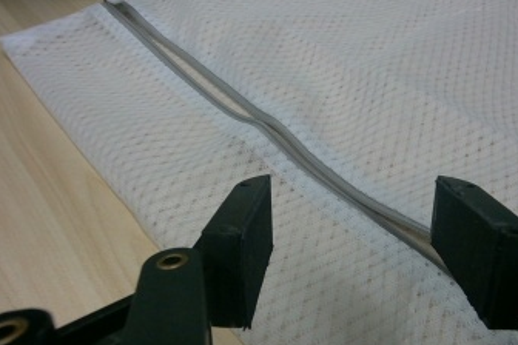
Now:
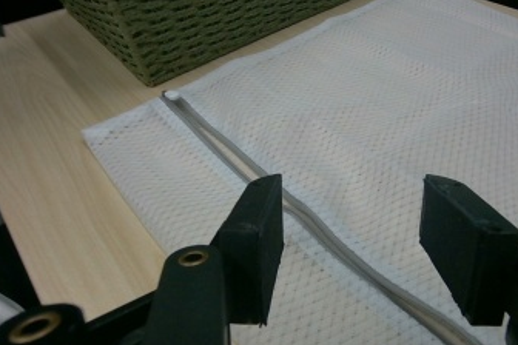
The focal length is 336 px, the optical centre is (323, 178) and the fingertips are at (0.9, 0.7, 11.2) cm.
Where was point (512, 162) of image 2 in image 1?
out of view
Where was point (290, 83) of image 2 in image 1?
out of view
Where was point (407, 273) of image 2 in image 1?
[396, 190]
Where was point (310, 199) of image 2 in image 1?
[279, 111]
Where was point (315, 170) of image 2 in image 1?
[287, 80]
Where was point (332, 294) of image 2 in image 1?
[303, 216]
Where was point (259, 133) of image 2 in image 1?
[221, 40]
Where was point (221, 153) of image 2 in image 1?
[175, 65]
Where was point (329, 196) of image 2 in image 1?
[303, 108]
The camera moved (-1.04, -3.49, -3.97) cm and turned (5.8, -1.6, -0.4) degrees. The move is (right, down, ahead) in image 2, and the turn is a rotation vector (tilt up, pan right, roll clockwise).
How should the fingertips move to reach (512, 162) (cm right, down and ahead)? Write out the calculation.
In image 1: out of view, so can't triangulate
Depth by eye ≈ 27.1 cm
Right of the camera ≈ 15.4 cm
Down from the camera ≈ -1.3 cm
From the fingertips = (right, down, depth) - fingertips = (15.4, -1.3, 27.1) - (0.9, 0.7, 11.2) = (14.5, -2.0, 15.9) cm
Would the fingertips close on that exact spot? no
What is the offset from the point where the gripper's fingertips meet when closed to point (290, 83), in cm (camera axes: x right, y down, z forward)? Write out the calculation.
In image 1: out of view, so can't triangulate
Depth by eye ≈ 34.2 cm
Right of the camera = (x - centre x) * depth / focal length = (290 - 323) * 34.2 / 336 = -3.4 cm
Down from the camera = (y - centre y) * depth / focal length = (83 - 178) * 34.2 / 336 = -9.7 cm
From the fingertips = (right, down, depth) - fingertips = (-3.4, -9.7, 34.2) - (0.9, 0.7, 11.2) = (-4.3, -10.4, 23.0) cm
Would the fingertips close on that exact spot? no
